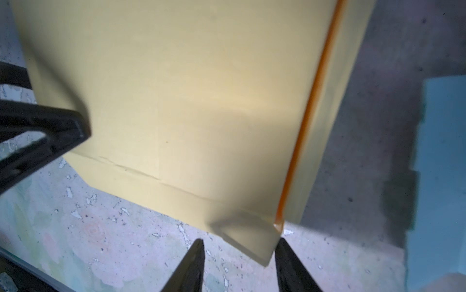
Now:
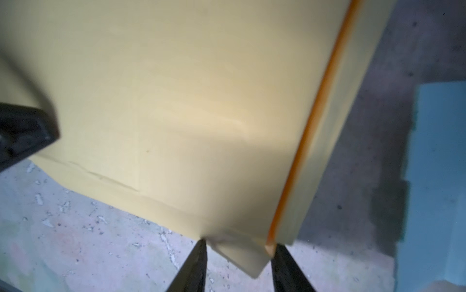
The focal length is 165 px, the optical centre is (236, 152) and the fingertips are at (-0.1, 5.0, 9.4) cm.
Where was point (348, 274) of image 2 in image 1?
[359, 266]
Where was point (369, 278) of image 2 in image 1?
[381, 270]
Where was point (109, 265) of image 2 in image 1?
[131, 254]
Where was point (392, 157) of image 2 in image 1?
[402, 150]
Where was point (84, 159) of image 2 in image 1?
[112, 153]
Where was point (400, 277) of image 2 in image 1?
[411, 265]
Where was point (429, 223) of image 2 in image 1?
[440, 213]
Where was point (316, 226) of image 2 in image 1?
[327, 218]
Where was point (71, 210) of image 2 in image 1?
[98, 202]
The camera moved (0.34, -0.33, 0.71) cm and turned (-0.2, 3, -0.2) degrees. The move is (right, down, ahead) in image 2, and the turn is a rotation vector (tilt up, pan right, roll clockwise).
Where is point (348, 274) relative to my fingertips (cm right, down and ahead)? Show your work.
Same point in image 1: (359, 266)
Lens distortion: small
With the camera's turn undone = (359, 266) rotated by (0.2, -3, 0.2) degrees = (345, 261)
Shift in y = 261 - 274 = -13 px
Pixels from centre = 261 - 152 = 109 px
Depth = (focal length * move down - pixels from centre * move ahead) / shift = (165 * (-0.33) - 109 * 0.71) / (-13) = (-54.45 - 77.39) / (-13) = -131.84 / (-13) = 10.1 cm
Right of the camera ~ 6.8 cm
Down from the camera ~ 7.0 cm
Offset = (right, down, depth) - fingertips = (6.8, 7.0, 10.1) - (-0.1, 5.0, 9.4) = (6.9, 2.0, 0.7) cm
Between the fingers? no
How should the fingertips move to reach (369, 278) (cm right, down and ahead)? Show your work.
Same point in image 1: (381, 270)
Lens distortion: small
With the camera's turn undone = (381, 270) rotated by (0.2, -3, 0.2) degrees = (366, 265)
Shift in y = 265 - 278 = -13 px
Pixels from centre = 265 - 152 = 113 px
Depth = (focal length * move down - pixels from centre * move ahead) / shift = (165 * (-0.33) - 113 * 0.71) / (-13) = (-54.45 - 80.23) / (-13) = -134.68 / (-13) = 10.4 cm
Right of the camera ~ 8.4 cm
Down from the camera ~ 7.4 cm
Offset = (right, down, depth) - fingertips = (8.4, 7.4, 10.4) - (-0.1, 5.0, 9.4) = (8.5, 2.4, 1.0) cm
Between the fingers? no
